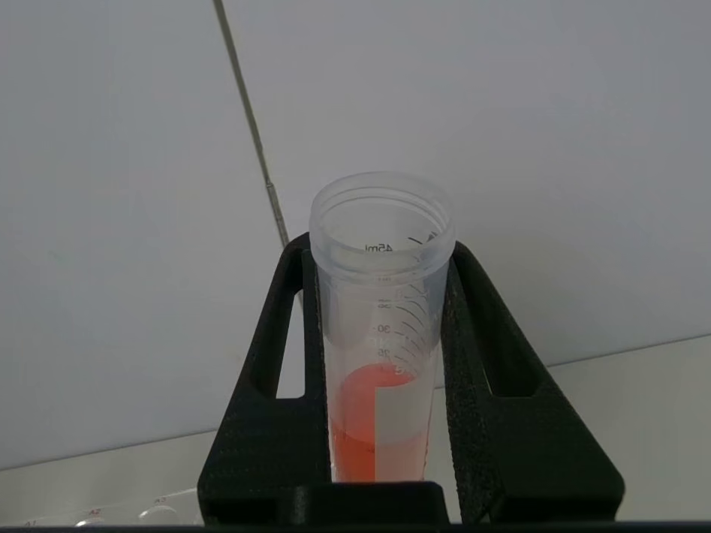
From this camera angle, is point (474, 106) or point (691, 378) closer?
point (474, 106)

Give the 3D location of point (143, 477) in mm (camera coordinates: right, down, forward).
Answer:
(-166, 164, 371)

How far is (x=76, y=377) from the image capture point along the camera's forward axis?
356mm

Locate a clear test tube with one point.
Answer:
(379, 386)

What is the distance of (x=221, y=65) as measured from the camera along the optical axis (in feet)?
0.822

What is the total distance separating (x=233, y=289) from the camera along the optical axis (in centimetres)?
32.4

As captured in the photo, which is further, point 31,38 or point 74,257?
point 74,257

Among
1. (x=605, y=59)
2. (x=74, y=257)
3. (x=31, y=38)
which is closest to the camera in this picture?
(x=31, y=38)

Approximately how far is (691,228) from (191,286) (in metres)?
0.342

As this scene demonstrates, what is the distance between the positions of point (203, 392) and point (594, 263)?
30.6cm

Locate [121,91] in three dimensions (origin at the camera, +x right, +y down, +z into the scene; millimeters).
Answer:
(-124, -93, 251)

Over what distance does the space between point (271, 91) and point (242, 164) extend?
0.149 feet

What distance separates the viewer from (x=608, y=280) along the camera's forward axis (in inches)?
14.01

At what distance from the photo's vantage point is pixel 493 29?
252mm

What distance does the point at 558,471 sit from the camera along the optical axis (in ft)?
0.217

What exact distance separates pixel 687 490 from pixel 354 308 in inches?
12.45

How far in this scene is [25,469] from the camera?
0.404 m

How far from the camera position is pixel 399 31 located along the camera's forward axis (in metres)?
0.249
